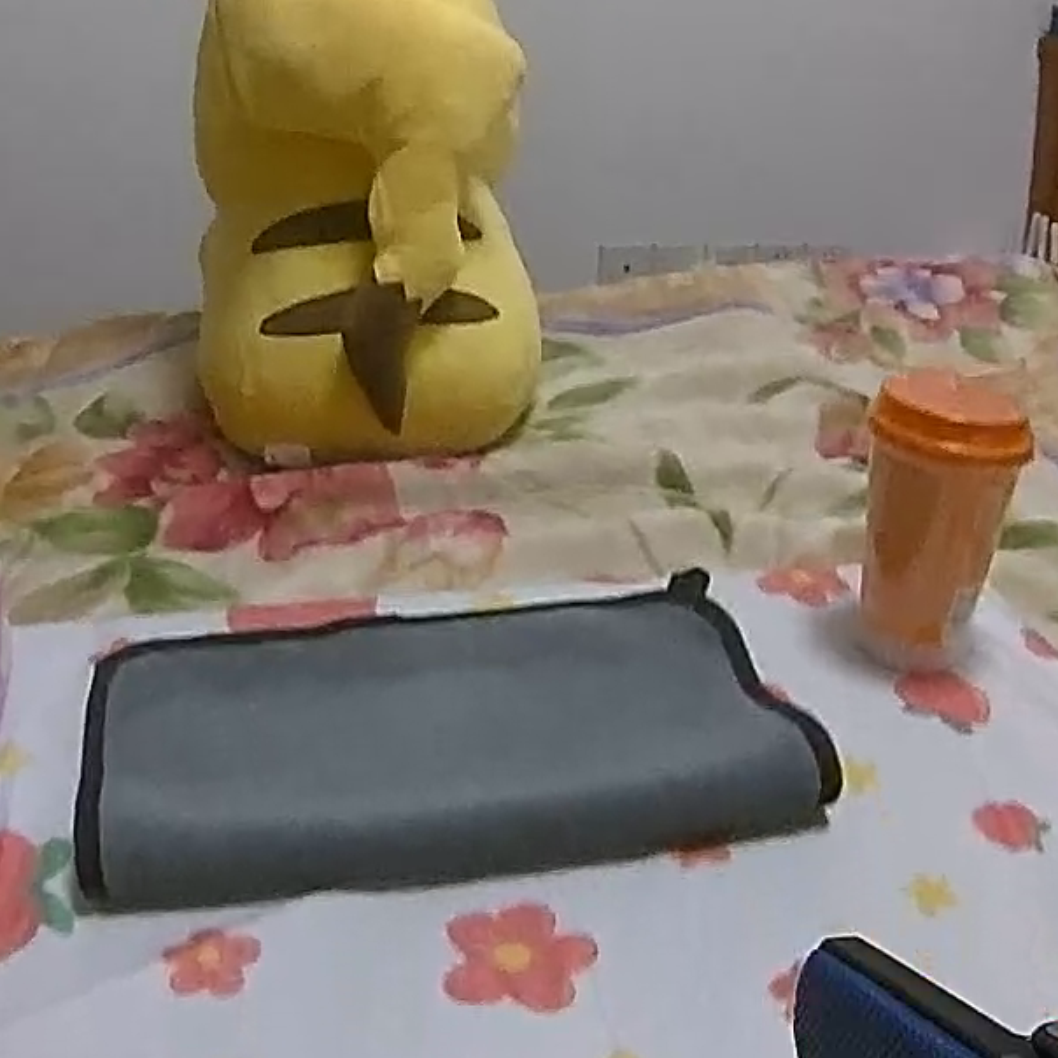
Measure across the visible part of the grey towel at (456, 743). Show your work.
True size ≈ 29.7 cm
Endpoints: (80, 791), (780, 702)
Apparent size = √((780 − 80)² + (791 − 702)²) = 706 px
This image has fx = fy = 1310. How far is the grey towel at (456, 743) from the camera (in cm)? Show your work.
Depth = focal length × true size ÷ apparent size = 1310 × 29.7 ÷ 706 = 55.1 cm
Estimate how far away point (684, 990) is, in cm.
43.0
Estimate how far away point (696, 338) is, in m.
1.036
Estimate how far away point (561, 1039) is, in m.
0.413
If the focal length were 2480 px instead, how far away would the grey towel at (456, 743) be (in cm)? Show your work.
Depth = focal length × true size ÷ apparent size = 2480 × 29.7 ÷ 706 = 104.3 cm
